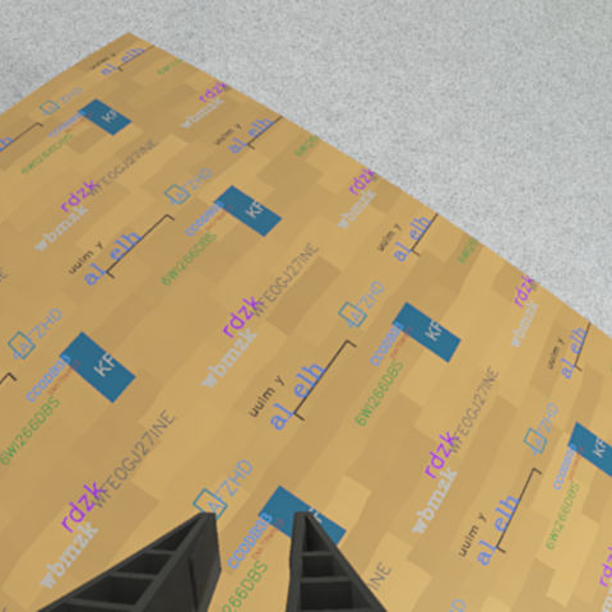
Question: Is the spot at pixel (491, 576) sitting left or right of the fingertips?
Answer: Right for the spot at pixel (491, 576).

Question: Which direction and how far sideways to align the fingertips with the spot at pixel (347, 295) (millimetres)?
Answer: Looks like 39 millimetres to the right.

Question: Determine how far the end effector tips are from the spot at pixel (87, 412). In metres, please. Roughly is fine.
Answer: 0.24 metres.

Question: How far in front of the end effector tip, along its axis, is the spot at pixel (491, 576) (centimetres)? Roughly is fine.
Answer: Roughly 19 centimetres.

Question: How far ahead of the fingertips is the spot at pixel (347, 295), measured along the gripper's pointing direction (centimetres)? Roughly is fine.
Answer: Close to 28 centimetres.

